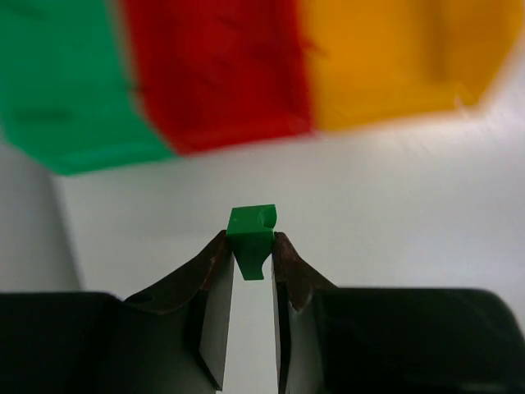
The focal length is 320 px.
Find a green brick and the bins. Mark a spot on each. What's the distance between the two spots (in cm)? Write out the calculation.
Green brick: at (252, 222), depth ≈ 12.9 cm
Bins: at (221, 74), depth ≈ 27.9 cm
Gap in the image plane ≈ 12.4 cm
Depth gap = 27.9 - 12.9 = 15.0 cm
Straight-line distance = sqrt(gap in the image plane^2 + depth gap^2) = sqrt(12.4^2 + 15.0^2) = 19.5 cm
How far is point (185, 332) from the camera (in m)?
0.071
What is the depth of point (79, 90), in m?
0.302
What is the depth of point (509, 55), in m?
0.201
